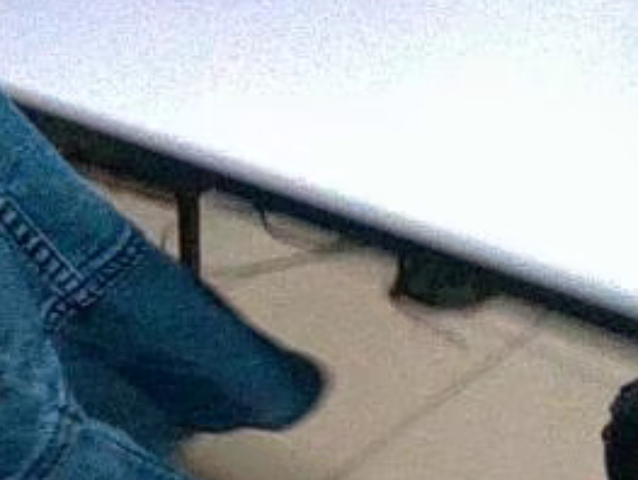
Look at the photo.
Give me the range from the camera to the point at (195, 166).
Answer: About 351mm.
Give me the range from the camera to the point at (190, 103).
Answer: About 384mm.
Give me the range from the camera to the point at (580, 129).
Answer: About 372mm.
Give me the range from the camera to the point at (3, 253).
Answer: About 268mm.
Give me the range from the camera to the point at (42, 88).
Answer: About 391mm.
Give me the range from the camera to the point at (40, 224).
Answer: About 293mm.
